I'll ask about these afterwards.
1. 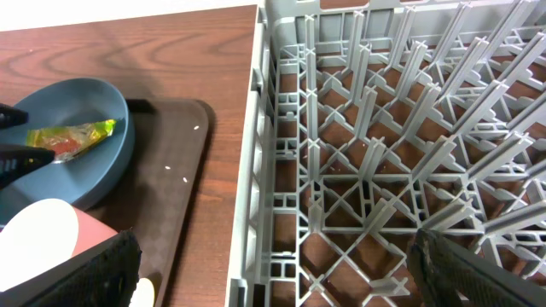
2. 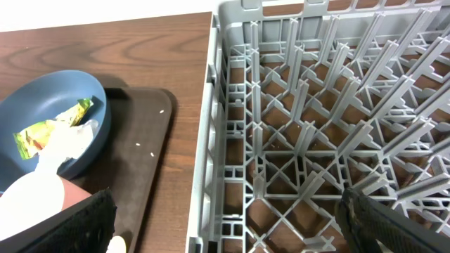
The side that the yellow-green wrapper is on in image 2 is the left.
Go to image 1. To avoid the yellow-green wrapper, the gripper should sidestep right.
